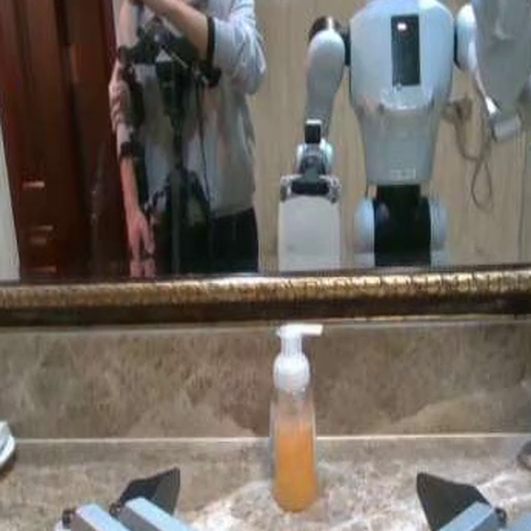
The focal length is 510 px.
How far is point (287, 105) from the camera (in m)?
2.619
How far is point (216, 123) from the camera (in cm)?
138.6
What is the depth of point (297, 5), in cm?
253.8
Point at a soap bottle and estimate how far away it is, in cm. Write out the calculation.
Pixel: (294, 422)
Endpoints: (269, 416), (314, 418)
Size in the image = sqrt((314 - 269)^2 + (418 - 416)^2) = 45 px
Real size: about 4.4 cm
Distance from the camera = focal length * real size / size in the image = 510 * 4.4 / 45 = 49.9 cm
